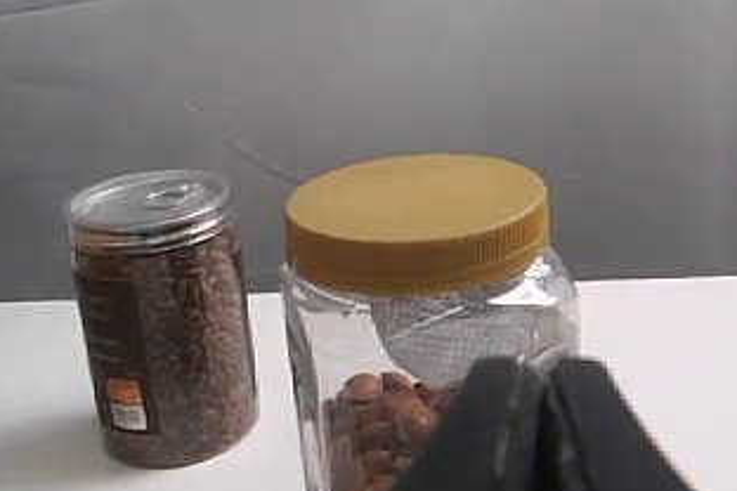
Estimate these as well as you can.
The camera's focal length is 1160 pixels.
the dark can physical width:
3 inches
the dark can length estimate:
5 inches
